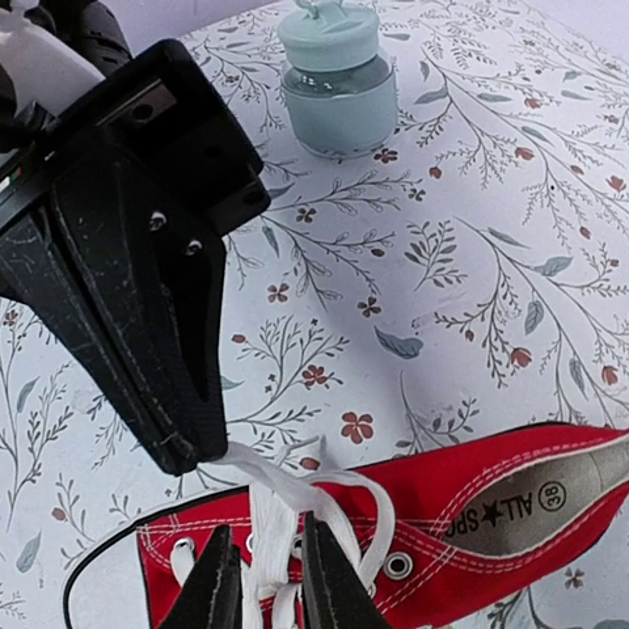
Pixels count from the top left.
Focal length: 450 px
Input: If you numbered the red shoe and the pale teal jar from right to left, which would get number 1: the red shoe or the pale teal jar?
Output: the red shoe
Input: If someone at the camera is told to take the leftmost of the two, which do they pick, the pale teal jar or the red shoe?
Output: the pale teal jar
Input: If the items were numbered upward starting from the bottom of the picture, which of the pale teal jar or the red shoe gets the smaller number?
Output: the red shoe
Input: If someone said the pale teal jar is farther from the camera than the red shoe, would they be wrong or right?
Output: right
